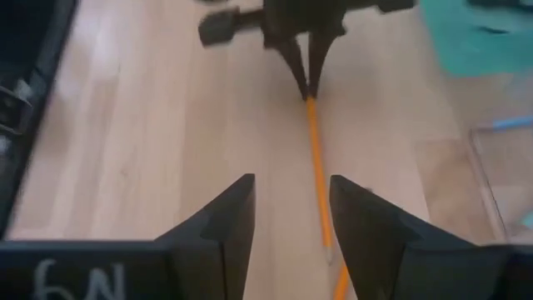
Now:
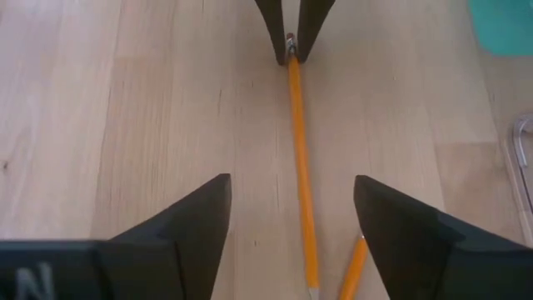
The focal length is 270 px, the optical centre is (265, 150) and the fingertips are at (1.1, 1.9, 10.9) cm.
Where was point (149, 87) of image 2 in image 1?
[210, 119]
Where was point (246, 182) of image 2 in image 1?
[278, 179]
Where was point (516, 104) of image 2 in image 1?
[474, 112]
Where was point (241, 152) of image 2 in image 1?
[273, 160]
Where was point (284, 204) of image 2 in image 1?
[306, 192]
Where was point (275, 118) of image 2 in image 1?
[298, 136]
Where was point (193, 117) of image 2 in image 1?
[240, 138]
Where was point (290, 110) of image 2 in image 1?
[308, 130]
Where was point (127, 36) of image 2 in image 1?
[194, 84]
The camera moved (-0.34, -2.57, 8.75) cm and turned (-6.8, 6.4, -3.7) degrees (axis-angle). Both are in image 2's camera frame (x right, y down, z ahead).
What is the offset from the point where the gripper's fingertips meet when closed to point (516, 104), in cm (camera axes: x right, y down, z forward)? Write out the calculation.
Match in image 1: (474, 112)
Lens distortion: small
Without the rotation = (474, 112) rotated by (6.8, -6.4, 3.7) degrees = (436, 95)
Shift in x = 436 - 516 = -80 px
Pixels from centre = 436 - 265 = 171 px
Depth = (focal length * move right - pixels from centre * move ahead) / shift = (270 * (-0.34) - 171 * 8.75) / (-80) = (-91.8 - 1496.25) / (-80) = -1588.05 / (-80) = 19.9 cm
Right of the camera ~ 18.7 cm
Down from the camera ~ -3.4 cm
Offset = (right, down, depth) - fingertips = (18.7, -3.4, 19.9) - (1.1, 1.9, 10.9) = (17.6, -5.3, 9.0) cm
If I closed now, would that point be between the fingertips? no
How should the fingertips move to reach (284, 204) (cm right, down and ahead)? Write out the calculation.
Match in image 1: (306, 192)
Lens distortion: small
Without the rotation = (306, 192) rotated by (6.8, -6.4, 3.7) degrees = (274, 161)
Shift in y = 161 - 204 = -43 px
Pixels from centre = 161 - 150 = 11 px
Depth = (focal length * move down - pixels from centre * move ahead) / shift = (270 * (-2.57) - 11 * 8.75) / (-43) = (-693.9 - 96.25) / (-43) = -790.15 / (-43) = 18.4 cm
Right of the camera = (x - centre x) * depth / focal length = (284 - 265) * 18.4 / 270 = 1.3 cm
Down from the camera = (y - centre y) * depth / focal length = (204 - 150) * 18.4 / 270 = 3.7 cm
Offset = (right, down, depth) - fingertips = (1.3, 3.7, 18.4) - (1.1, 1.9, 10.9) = (0.2, 1.8, 7.5) cm
If I closed now, would that point be between the fingertips? no
